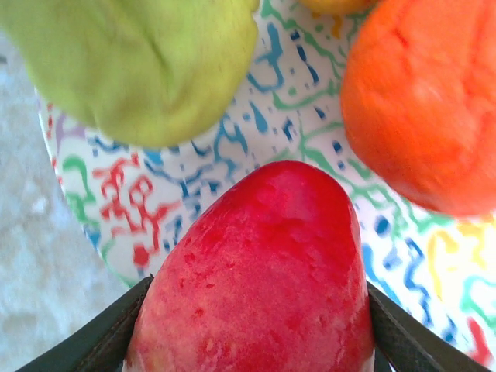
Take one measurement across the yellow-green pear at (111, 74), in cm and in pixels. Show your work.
Actual span: about 5.2 cm
Edge pixels: (29, 74), (246, 74)
Span in the image = 246 - 29 = 217 px
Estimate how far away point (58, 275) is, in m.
0.125
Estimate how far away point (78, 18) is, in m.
0.056
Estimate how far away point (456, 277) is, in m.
0.101
